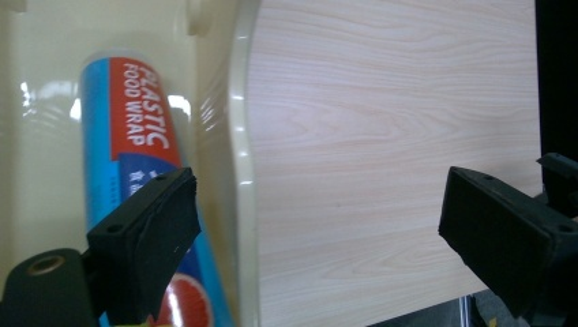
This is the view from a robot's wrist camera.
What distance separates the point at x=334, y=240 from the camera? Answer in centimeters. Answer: 34.1 centimeters
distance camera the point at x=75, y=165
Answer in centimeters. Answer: 24.4 centimeters
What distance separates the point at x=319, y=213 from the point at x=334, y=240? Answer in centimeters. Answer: 3.8 centimeters
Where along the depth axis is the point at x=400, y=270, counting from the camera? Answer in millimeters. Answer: 380 millimeters
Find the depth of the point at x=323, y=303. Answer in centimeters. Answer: 33.5 centimeters
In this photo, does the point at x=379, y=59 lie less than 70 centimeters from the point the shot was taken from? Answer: yep
